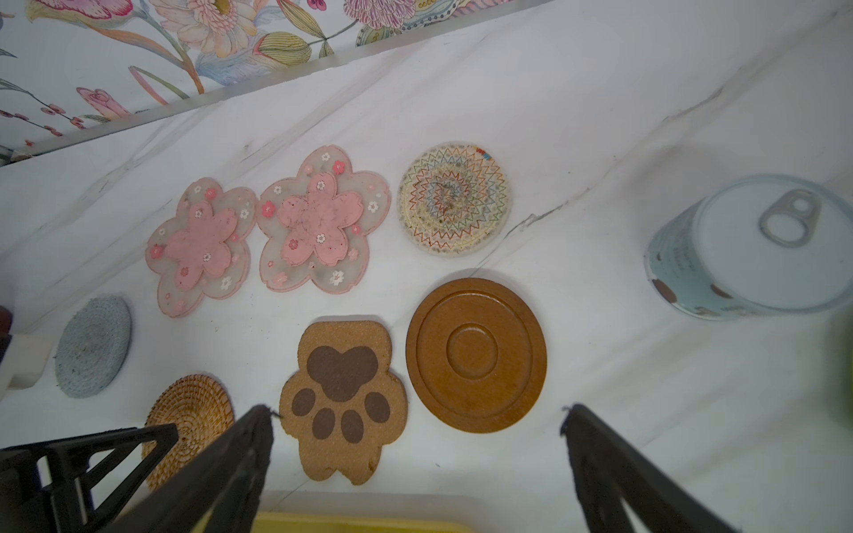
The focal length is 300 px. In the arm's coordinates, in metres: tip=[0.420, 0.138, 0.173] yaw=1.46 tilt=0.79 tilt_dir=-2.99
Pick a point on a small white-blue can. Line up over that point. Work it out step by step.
Small white-blue can: pixel (757, 249)
Spot straight below the gripper: (461, 377)
Offset right in the picture ~ 0.172 m
Offset up in the picture ~ 0.067 m
Picture right, in the arm's axes = (cos(yaw), sin(yaw)) = (cos(1.46), sin(1.46)) = (0.111, 0.994)
Picture up, in the arm's axes = (-sin(yaw), cos(yaw)) = (-0.994, 0.111)
Move = offset right * picture right + offset up * picture up = 0.172 * (0.111, 0.994) + 0.067 * (-0.994, 0.111) = (-0.048, 0.178) m
New position = tip + move = (0.420, 0.138) + (-0.048, 0.178) = (0.372, 0.316) m
Length of the move = sqrt((-0.048)**2 + 0.178**2) = 0.184 m
Lined up before the move (within 0.02 m)? 0.184 >= 0.02, so no
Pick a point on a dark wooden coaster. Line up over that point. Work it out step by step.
Dark wooden coaster: pixel (476, 355)
Spot straight below the gripper: (461, 377)
Offset right in the picture ~ 0.012 m
Offset up in the picture ~ 0.014 m
Picture right, in the arm's axes = (cos(yaw), sin(yaw)) = (cos(1.46), sin(1.46)) = (0.111, 0.994)
Picture up, in the arm's axes = (-sin(yaw), cos(yaw)) = (-0.994, 0.111)
Move = offset right * picture right + offset up * picture up = 0.012 * (0.111, 0.994) + 0.014 * (-0.994, 0.111) = (-0.013, 0.013) m
New position = tip + move = (0.420, 0.138) + (-0.013, 0.013) = (0.407, 0.151) m
Length of the move = sqrt((-0.013)**2 + 0.013**2) = 0.018 m
Lined up before the move (within 0.02 m)? 0.018 < 0.02, so yes
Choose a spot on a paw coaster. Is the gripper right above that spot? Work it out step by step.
Paw coaster: pixel (344, 397)
Spot straight below the gripper: (461, 377)
Offset right in the picture ~ -0.100 m
Offset up in the picture ~ -0.016 m
Picture right, in the arm's axes = (cos(yaw), sin(yaw)) = (cos(1.46), sin(1.46)) = (0.111, 0.994)
Picture up, in the arm's axes = (-sin(yaw), cos(yaw)) = (-0.994, 0.111)
Move = offset right * picture right + offset up * picture up = -0.100 * (0.111, 0.994) + (-0.016) * (-0.994, 0.111) = (0.005, -0.101) m
New position = tip + move = (0.420, 0.138) + (0.005, -0.101) = (0.425, 0.037) m
Length of the move = sqrt(0.005**2 + (-0.101)**2) = 0.101 m
Lined up (within 0.02 m)? 0.101 >= 0.02, so no
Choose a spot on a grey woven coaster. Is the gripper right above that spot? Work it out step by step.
Grey woven coaster: pixel (95, 345)
Spot straight below the gripper: (461, 377)
Offset right in the picture ~ -0.415 m
Offset up in the picture ~ 0.026 m
Picture right, in the arm's axes = (cos(yaw), sin(yaw)) = (cos(1.46), sin(1.46)) = (0.111, 0.994)
Picture up, in the arm's axes = (-sin(yaw), cos(yaw)) = (-0.994, 0.111)
Move = offset right * picture right + offset up * picture up = -0.415 * (0.111, 0.994) + 0.026 * (-0.994, 0.111) = (-0.072, -0.410) m
New position = tip + move = (0.420, 0.138) + (-0.072, -0.410) = (0.348, -0.272) m
Length of the move = sqrt((-0.072)**2 + (-0.410)**2) = 0.416 m
Lined up (within 0.02 m)? 0.416 >= 0.02, so no
